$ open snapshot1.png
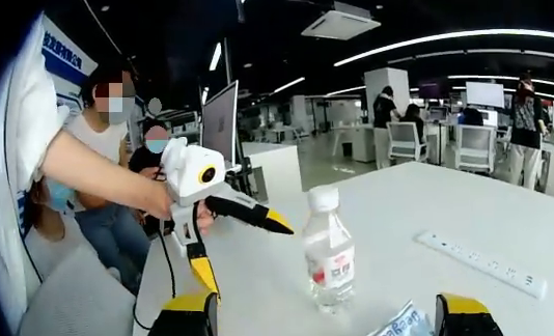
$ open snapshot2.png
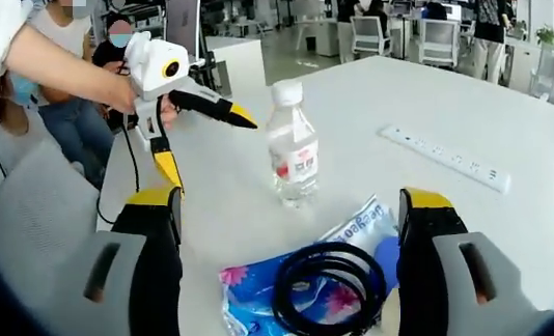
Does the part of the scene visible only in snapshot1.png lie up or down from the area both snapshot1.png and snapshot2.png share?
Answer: Up.
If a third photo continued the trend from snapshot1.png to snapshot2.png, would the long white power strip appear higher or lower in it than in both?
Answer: Higher.
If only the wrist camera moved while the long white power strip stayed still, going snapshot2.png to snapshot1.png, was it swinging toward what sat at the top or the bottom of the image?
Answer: The top.
